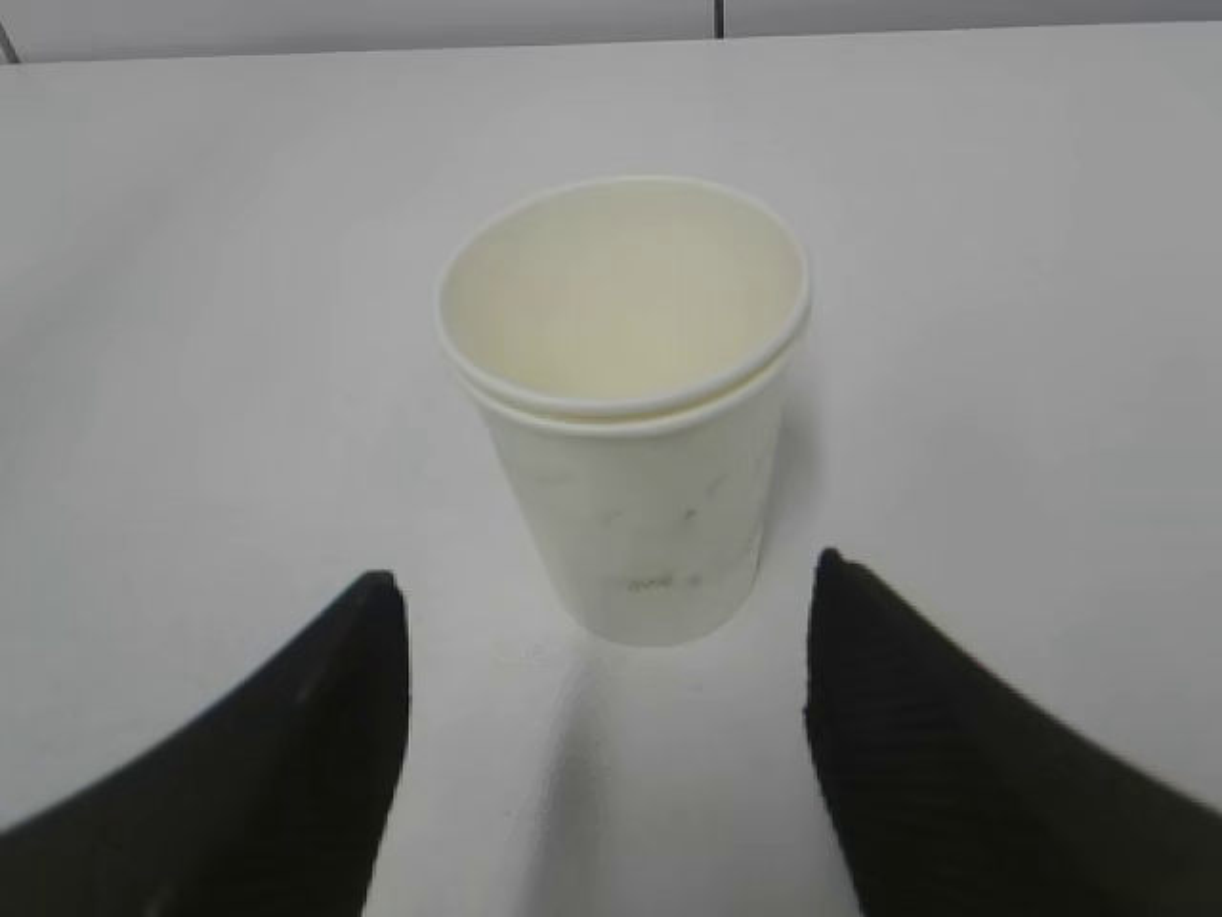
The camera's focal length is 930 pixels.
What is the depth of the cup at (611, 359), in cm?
21.1
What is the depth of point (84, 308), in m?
0.346
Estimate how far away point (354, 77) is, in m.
0.468
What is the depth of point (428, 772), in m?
0.202
